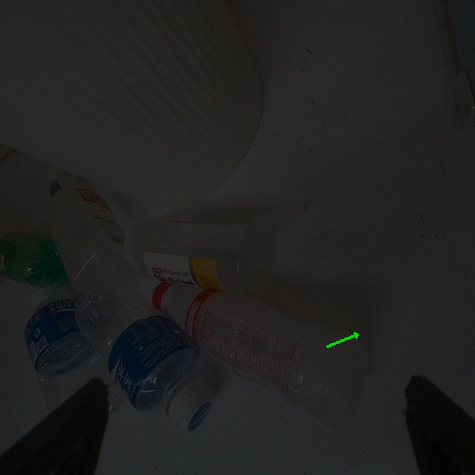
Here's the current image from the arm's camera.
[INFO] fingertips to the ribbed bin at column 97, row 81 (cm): 19.7
